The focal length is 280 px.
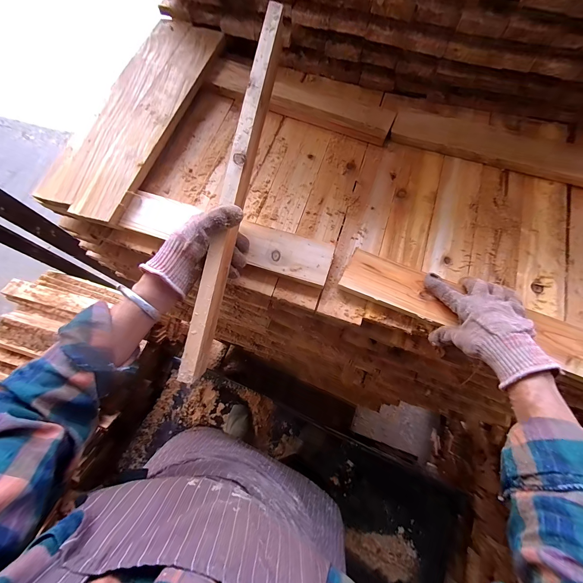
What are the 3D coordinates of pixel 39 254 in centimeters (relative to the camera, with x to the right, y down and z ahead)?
(-100.6, -14.7, 111.3)

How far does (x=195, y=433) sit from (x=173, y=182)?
564mm

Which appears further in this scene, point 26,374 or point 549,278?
point 549,278

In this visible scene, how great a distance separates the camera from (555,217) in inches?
19.15

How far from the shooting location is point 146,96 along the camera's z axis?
52.1 centimetres

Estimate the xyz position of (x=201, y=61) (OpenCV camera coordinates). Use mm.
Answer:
(-178, -455, 553)

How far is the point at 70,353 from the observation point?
11.11 inches

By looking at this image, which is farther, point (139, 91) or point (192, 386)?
point (192, 386)

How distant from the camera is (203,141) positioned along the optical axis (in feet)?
1.765

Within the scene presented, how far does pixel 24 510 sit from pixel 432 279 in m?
0.498

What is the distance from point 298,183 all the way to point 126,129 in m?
0.319

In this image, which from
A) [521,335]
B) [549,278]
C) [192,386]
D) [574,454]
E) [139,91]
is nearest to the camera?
[574,454]

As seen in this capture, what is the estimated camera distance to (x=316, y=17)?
51.8 centimetres

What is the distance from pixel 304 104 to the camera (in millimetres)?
547

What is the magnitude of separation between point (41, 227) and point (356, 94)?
760mm

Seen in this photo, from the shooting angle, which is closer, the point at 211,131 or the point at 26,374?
the point at 26,374

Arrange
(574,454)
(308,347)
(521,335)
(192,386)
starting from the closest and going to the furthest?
(574,454) < (521,335) < (308,347) < (192,386)

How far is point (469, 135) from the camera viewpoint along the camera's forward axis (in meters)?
0.538

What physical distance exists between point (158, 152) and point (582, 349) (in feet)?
2.414

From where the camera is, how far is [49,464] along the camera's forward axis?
0.782 feet

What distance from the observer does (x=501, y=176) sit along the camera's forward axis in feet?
1.678

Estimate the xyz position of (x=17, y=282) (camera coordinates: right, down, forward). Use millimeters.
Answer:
(-1058, -36, 1076)

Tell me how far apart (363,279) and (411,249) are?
11.1 centimetres
